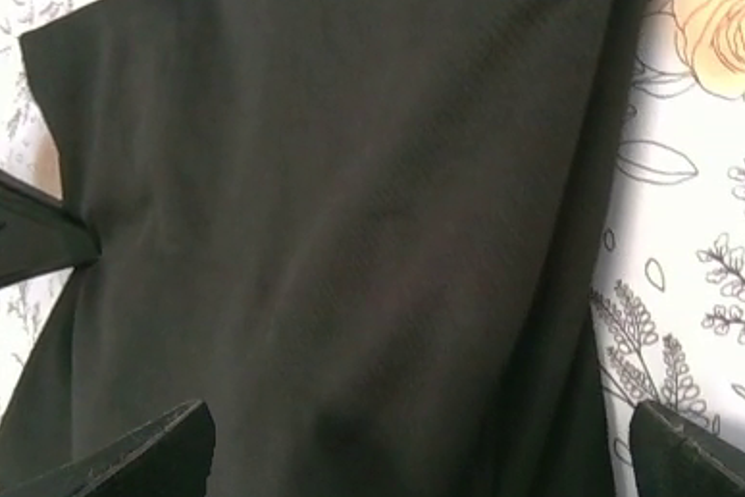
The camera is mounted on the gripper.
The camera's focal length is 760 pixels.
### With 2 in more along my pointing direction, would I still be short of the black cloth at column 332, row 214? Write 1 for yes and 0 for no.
1

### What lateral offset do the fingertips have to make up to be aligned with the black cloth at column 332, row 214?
0.9 in to the left

